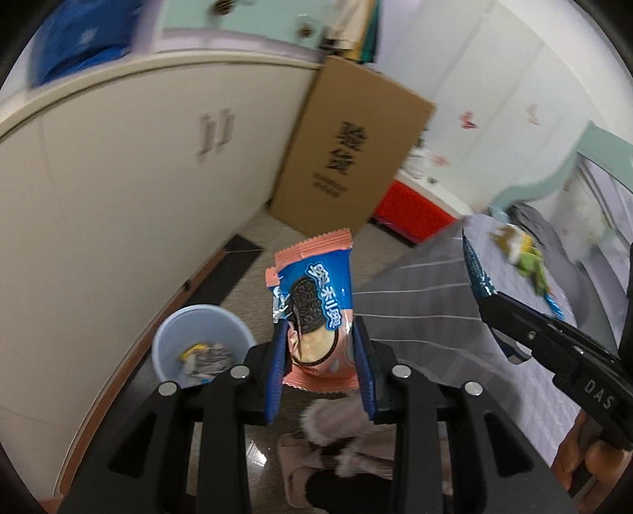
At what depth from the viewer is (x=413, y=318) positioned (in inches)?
11.55

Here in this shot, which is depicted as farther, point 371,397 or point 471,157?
point 471,157

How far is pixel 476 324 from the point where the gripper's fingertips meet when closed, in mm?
165

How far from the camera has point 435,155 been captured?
133.5 cm

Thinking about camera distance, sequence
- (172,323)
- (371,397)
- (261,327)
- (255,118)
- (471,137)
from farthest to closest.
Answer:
1. (471,137)
2. (261,327)
3. (255,118)
4. (172,323)
5. (371,397)

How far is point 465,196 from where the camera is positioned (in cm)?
142.6

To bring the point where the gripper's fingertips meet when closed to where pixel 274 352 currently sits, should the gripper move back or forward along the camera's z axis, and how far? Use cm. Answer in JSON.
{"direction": "back", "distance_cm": 4.7}

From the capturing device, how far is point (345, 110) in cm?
76.0

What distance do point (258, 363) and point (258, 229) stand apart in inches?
42.78

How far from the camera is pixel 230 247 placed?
0.993 metres

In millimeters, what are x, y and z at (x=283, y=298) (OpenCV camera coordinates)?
(-18, 17, 124)

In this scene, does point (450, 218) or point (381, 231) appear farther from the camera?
point (381, 231)

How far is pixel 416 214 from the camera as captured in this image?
4.295 ft

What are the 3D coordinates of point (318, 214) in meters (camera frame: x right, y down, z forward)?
(0.002, -0.231, 1.104)

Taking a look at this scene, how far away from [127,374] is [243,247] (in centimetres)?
70.6

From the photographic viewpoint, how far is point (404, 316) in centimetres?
31.0

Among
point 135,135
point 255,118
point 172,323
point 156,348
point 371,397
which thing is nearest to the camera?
point 371,397

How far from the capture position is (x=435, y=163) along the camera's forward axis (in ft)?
4.490

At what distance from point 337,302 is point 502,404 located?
18.6 cm

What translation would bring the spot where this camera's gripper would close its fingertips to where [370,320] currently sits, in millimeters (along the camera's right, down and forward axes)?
(83, 56, 248)

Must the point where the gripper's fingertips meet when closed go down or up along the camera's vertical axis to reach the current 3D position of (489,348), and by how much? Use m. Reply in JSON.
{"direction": "down", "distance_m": 0.042}

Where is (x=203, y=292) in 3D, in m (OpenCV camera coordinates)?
(-0.424, 0.104, 0.830)

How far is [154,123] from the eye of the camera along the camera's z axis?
291 millimetres

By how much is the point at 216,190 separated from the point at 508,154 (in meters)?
1.678

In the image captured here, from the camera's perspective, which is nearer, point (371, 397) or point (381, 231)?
point (371, 397)

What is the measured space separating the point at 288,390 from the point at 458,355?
2.187 ft

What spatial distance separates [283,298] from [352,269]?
1.072m
